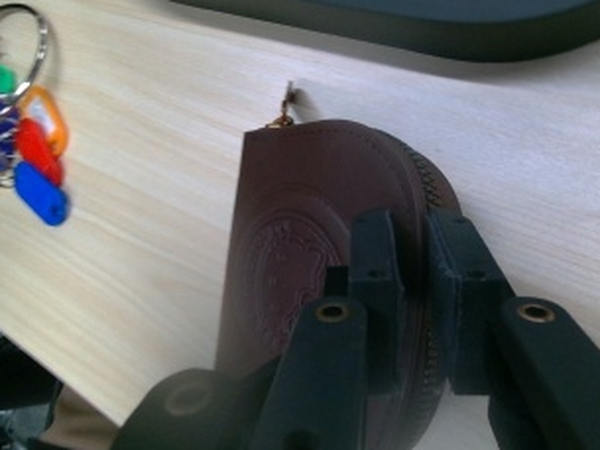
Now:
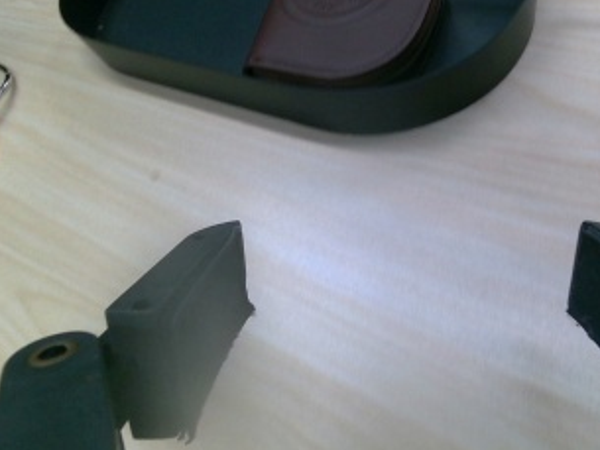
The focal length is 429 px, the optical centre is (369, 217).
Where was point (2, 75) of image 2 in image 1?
[34, 20]
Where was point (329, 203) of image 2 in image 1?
[478, 162]
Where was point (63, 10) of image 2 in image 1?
out of view
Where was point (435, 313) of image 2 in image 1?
out of view
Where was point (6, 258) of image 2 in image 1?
[129, 244]
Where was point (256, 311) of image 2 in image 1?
hidden
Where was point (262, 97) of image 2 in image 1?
[368, 26]
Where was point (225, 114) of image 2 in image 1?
[314, 47]
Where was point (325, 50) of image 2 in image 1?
out of view
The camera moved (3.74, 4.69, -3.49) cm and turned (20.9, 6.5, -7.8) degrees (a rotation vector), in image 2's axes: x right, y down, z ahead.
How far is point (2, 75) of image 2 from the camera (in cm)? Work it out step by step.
Match in image 1: (34, 20)
Lens distortion: small
Corrected for the turn = (34, 20) rotated by (-20.9, -6.5, 7.8) degrees = (13, 135)
Disparity in y = 135 - 75 = 60 px
Pixels from centre = 135 - 217 = -82 px
Depth = (focal length * move down - pixels from centre * move ahead) / disparity = (429 * 4.69 - (-82) * (-3.49)) / 60 = (2012.01 - 286.18) / 60 = 1725.83 / 60 = 28.8 cm
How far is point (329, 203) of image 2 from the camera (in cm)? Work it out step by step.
Match in image 1: (478, 162)
Lens distortion: small
Corrected for the turn = (478, 162) rotated by (-20.9, -6.5, 7.8) degrees = (425, 332)
Disparity in y = 332 - 203 = 129 px
Pixels from centre = 332 - 217 = 115 px
Depth = (focal length * move down - pixels from centre * move ahead) / disparity = (429 * 4.69 - 115 * (-3.49)) / 129 = (2012.01 - (-401.35)) / 129 = 2413.36 / 129 = 18.7 cm
